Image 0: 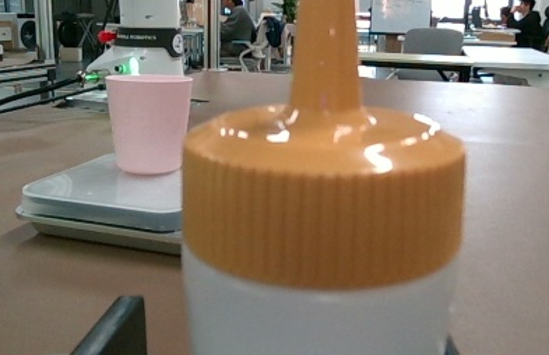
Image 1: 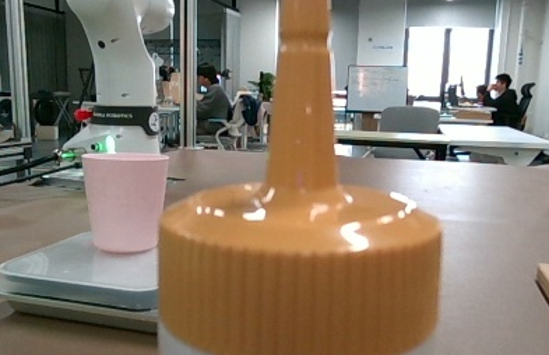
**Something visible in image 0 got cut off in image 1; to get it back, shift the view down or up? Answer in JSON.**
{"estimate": "down"}

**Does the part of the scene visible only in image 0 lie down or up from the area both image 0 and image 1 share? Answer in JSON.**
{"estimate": "down"}

